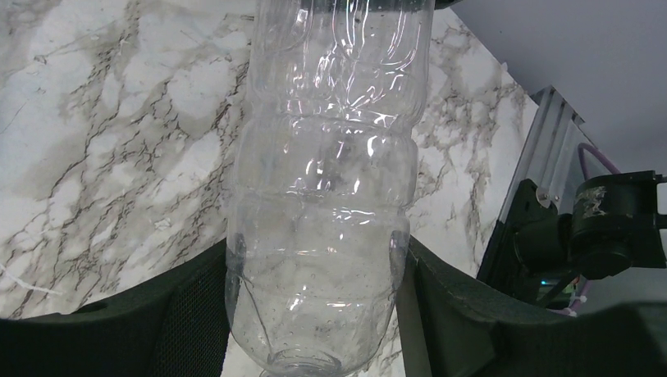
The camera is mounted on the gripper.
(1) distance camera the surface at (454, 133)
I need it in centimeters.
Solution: 44 centimeters
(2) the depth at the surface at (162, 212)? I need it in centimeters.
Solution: 26 centimeters
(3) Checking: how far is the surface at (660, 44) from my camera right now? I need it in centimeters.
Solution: 47 centimeters
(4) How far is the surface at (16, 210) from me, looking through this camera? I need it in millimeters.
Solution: 222 millimeters
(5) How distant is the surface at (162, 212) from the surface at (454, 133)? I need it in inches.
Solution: 13 inches
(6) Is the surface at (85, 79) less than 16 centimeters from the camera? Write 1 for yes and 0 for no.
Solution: 0
